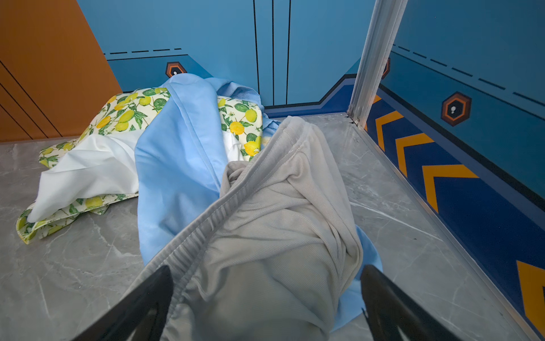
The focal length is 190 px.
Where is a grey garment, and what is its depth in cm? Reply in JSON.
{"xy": [264, 262], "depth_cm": 15.3}
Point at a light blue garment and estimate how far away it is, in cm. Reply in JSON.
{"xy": [180, 157], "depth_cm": 26.7}
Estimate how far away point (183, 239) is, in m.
0.138
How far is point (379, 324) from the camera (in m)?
0.080
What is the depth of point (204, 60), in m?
0.434
